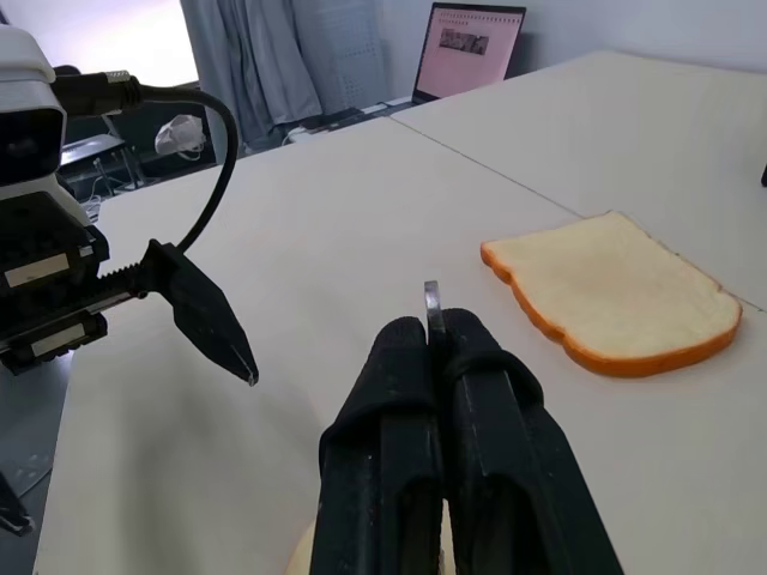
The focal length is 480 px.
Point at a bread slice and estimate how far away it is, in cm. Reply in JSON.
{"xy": [632, 310], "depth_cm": 26.1}
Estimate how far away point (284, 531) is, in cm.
20.3
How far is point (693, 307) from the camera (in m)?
0.256
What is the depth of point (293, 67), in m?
1.268
